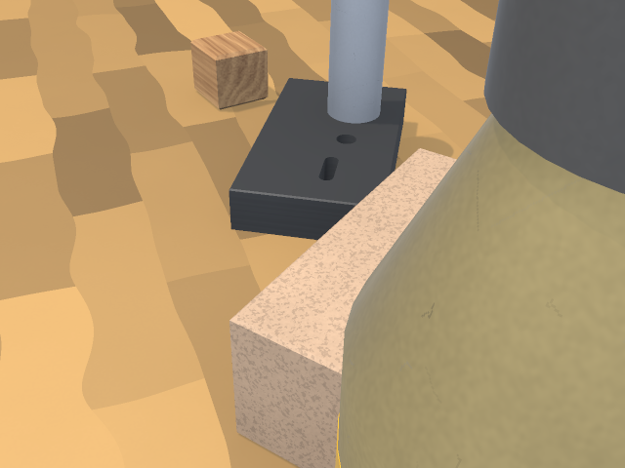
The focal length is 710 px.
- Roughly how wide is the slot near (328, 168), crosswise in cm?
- about 0.5 centimetres
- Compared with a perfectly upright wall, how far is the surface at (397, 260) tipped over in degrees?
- about 24 deg
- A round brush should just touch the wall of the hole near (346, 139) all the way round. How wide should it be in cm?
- about 0.7 centimetres
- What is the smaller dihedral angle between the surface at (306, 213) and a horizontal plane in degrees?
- about 90 deg
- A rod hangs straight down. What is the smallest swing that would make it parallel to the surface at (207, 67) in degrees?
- about 0 deg
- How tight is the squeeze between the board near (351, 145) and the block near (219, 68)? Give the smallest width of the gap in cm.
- about 1.5 centimetres
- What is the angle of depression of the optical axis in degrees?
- about 36 deg
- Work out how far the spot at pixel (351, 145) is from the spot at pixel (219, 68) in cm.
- about 8.0 centimetres
